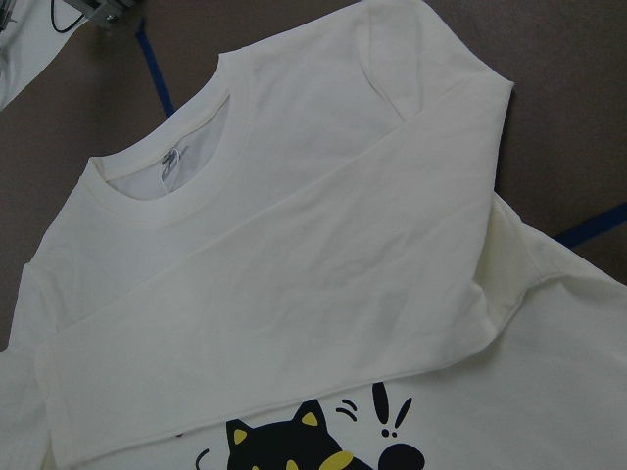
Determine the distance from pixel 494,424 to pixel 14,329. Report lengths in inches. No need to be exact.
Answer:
Just about 18 in.
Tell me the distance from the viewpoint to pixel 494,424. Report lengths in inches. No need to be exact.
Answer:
About 10 in from the camera.
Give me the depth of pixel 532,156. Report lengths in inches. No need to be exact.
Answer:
About 11 in.
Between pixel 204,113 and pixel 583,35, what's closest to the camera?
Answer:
The nearer one is pixel 583,35.
